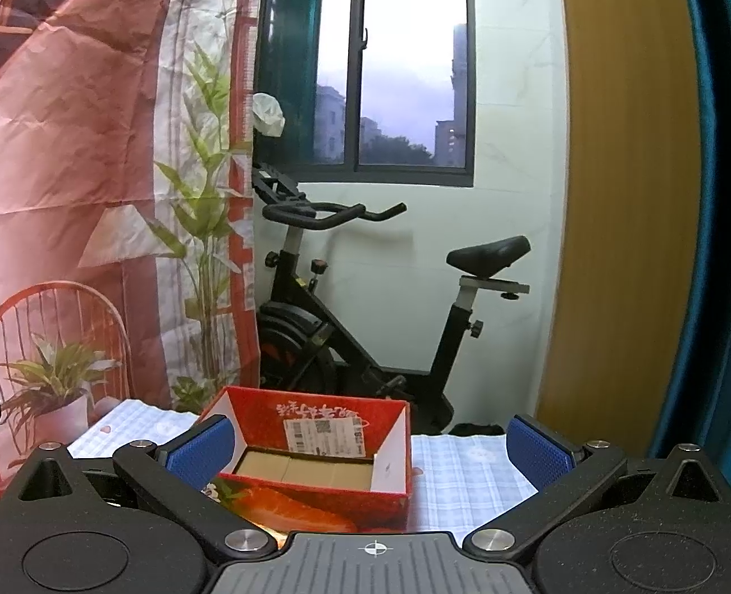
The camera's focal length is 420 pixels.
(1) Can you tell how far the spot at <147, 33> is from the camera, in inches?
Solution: Around 28.5 in.
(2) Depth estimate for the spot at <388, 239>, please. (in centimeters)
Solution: Around 152.5 cm.
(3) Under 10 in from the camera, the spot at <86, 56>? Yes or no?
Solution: no
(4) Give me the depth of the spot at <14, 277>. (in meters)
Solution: It's 0.555 m away.
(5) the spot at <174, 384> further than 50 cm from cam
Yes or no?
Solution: yes
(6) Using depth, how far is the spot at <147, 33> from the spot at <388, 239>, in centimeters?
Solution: 106.9 cm or so.
